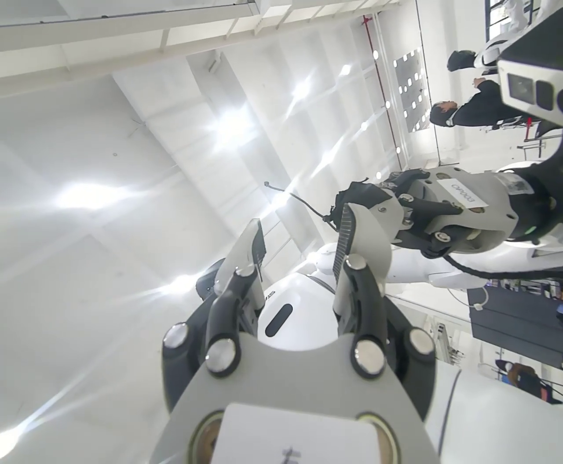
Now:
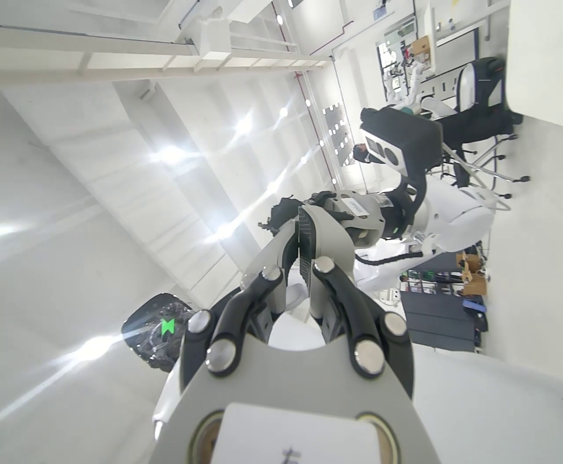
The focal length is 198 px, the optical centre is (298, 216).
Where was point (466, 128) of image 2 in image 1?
out of view
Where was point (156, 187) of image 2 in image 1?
[223, 157]
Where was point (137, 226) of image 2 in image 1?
[209, 192]
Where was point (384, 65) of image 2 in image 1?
out of view
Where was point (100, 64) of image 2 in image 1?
[176, 39]
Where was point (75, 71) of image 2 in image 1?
[158, 50]
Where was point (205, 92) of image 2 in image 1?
[265, 56]
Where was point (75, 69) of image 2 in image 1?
[158, 48]
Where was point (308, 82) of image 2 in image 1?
[379, 28]
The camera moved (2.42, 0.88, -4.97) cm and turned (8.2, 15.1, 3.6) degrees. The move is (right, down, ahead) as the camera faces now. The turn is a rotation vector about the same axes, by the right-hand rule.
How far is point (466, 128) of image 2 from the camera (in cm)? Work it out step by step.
Match in image 1: out of view, so can't triangulate
Estimated depth: about 216.5 cm
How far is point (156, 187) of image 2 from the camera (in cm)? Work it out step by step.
Match in image 1: (223, 157)
Lens distortion: small
With the camera's turn undone = (223, 157) rotated by (-8.2, -15.1, -3.6) degrees = (156, 187)
Parallax in x = 156 - 156 = 0 px, too small to triangulate
Estimated depth: about 461.7 cm
